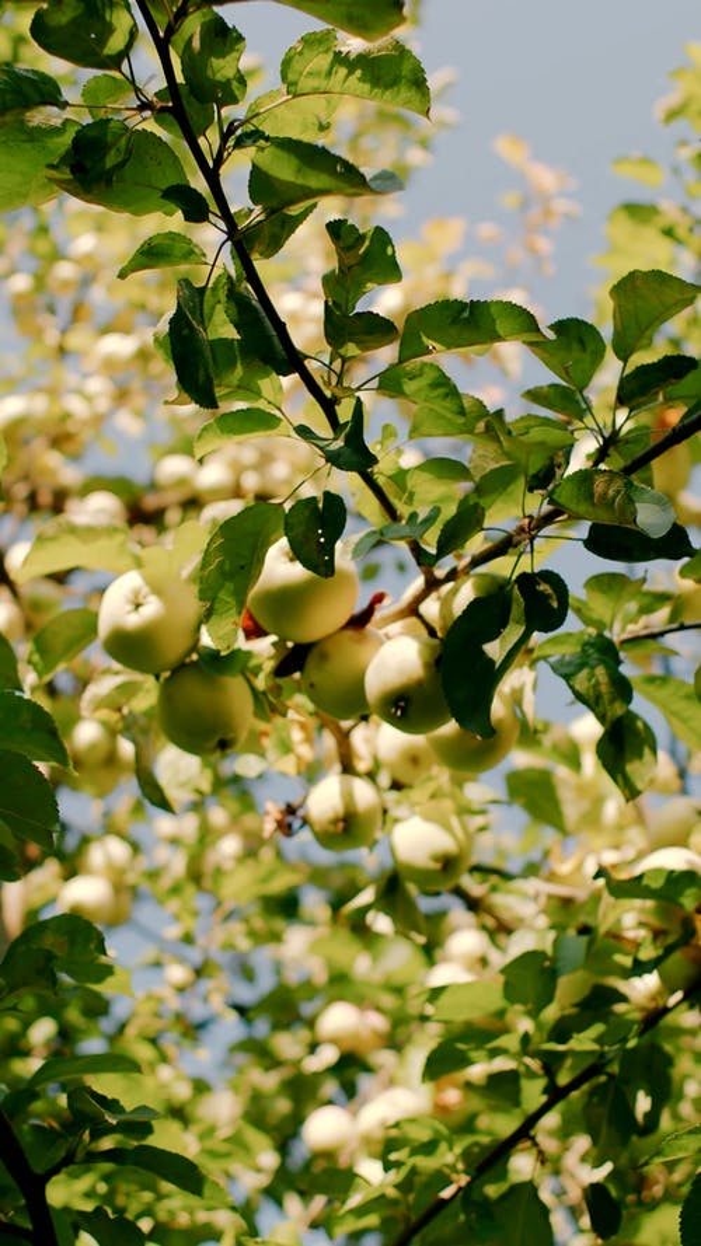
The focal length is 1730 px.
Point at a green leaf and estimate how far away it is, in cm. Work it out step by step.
Position in the image: (307, 175)
Edges: (251, 171), (400, 184)
Span in pixels = sqrt((400 - 251)^2 + (184 - 171)^2) = 150 px
True span ≈ 7.1 cm
Depth = focal length * true span / span in pixels = 1730 * 7.1 / 150 = 81.9 cm
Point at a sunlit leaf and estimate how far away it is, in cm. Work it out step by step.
Position in the image: (356, 72)
Edges: (283, 58), (426, 84)
Span in pixels = sqrt((426 - 283)^2 + (84 - 58)^2) = 145 px
True span ≈ 6.9 cm
Depth = focal length * true span / span in pixels = 1730 * 6.9 / 145 = 82.3 cm
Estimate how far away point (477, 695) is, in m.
0.914
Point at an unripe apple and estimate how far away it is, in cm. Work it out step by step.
Position in the image: (302, 596)
Edges: (250, 593), (356, 599)
Span in pixels = sqrt((356 - 250)^2 + (599 - 593)^2) = 106 px
True span ≈ 6.5 cm
Depth = focal length * true span / span in pixels = 1730 * 6.5 / 106 = 106.1 cm
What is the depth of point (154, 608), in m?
1.092
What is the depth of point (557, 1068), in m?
1.141
